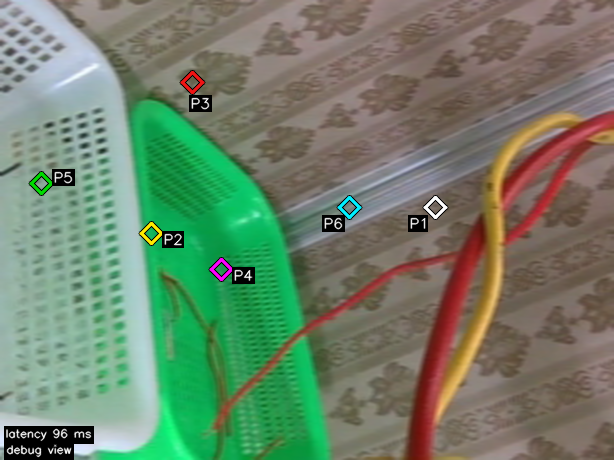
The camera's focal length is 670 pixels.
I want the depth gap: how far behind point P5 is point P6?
0.331 m.

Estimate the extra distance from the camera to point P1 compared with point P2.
0.298 m.

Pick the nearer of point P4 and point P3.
Point P3.

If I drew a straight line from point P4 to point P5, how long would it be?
0.294 m.

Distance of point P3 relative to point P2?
0.193 m.

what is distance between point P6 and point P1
0.115 m.

